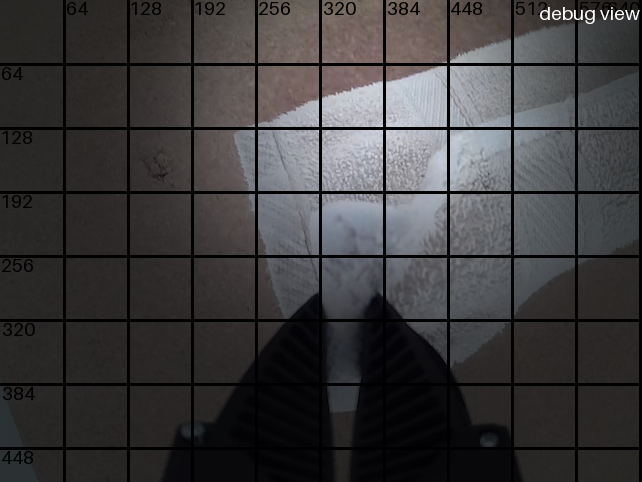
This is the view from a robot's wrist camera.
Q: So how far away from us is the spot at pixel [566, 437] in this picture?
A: 26.0 centimetres
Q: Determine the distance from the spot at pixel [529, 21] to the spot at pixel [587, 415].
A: 20.8 centimetres
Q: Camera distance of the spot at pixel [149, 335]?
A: 23.6 centimetres
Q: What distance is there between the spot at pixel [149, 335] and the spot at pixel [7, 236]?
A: 9.3 centimetres
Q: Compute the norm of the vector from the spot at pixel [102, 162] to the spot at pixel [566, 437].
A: 27.1 centimetres
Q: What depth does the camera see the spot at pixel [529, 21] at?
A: 24.2 centimetres
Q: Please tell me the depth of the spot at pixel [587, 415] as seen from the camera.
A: 26.0 centimetres
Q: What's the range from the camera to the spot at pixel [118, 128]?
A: 22.8 centimetres
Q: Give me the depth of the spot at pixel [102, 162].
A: 22.9 centimetres
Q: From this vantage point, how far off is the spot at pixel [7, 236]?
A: 22.7 centimetres
